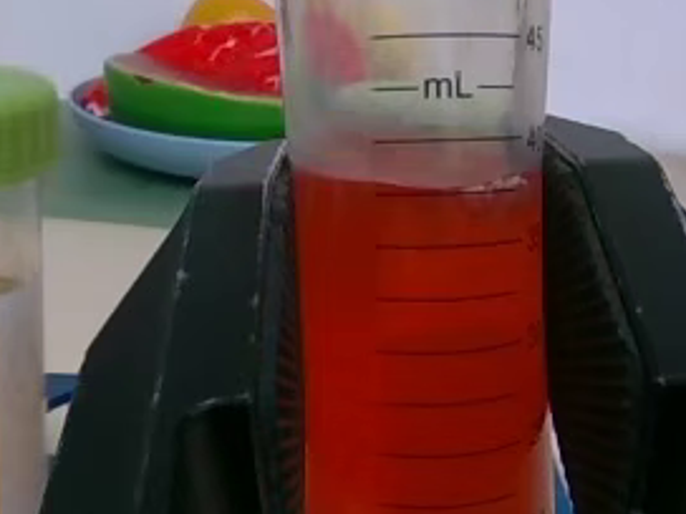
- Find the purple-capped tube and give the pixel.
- Purple-capped tube not found.
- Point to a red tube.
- [419, 306]
